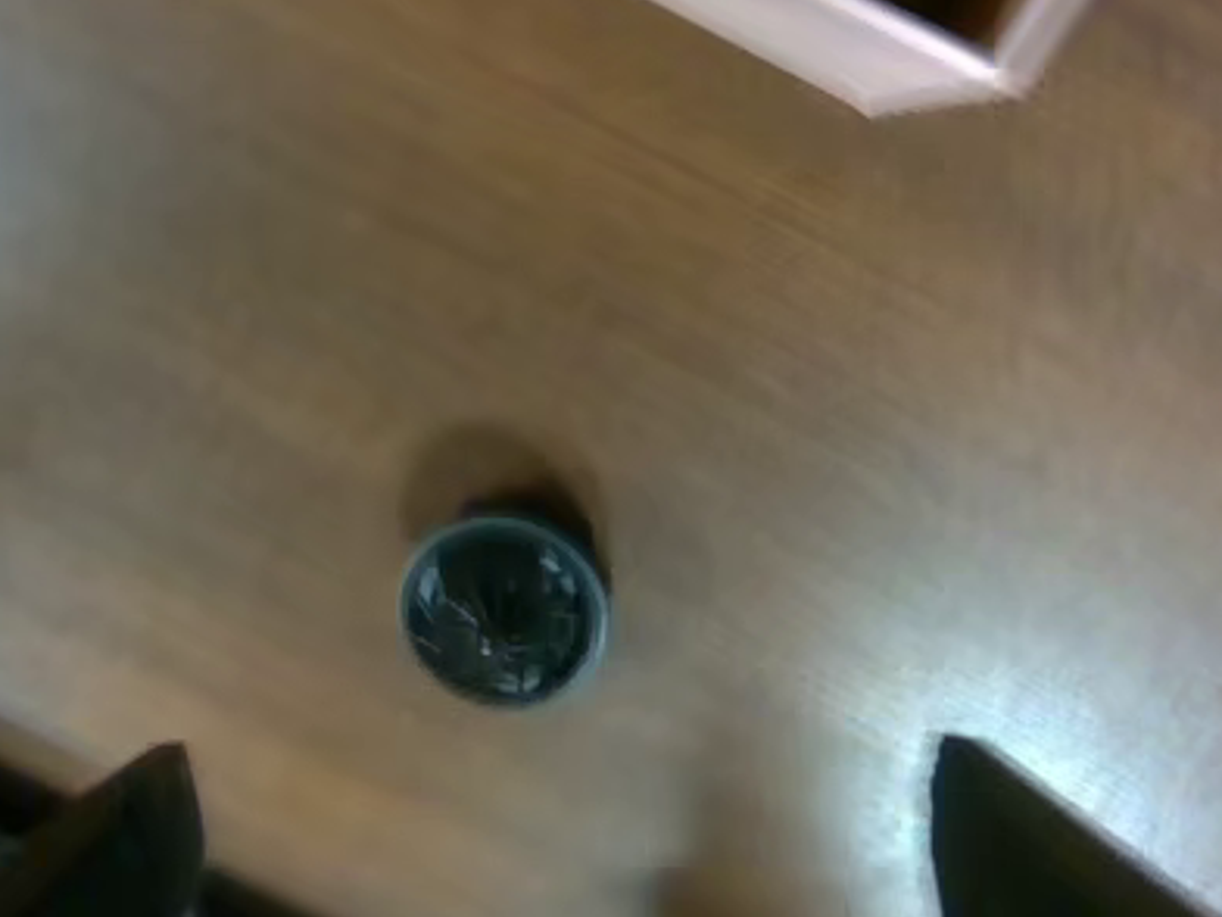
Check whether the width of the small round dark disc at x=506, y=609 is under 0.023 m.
No.
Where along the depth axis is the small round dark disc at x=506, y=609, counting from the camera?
9.7 in.
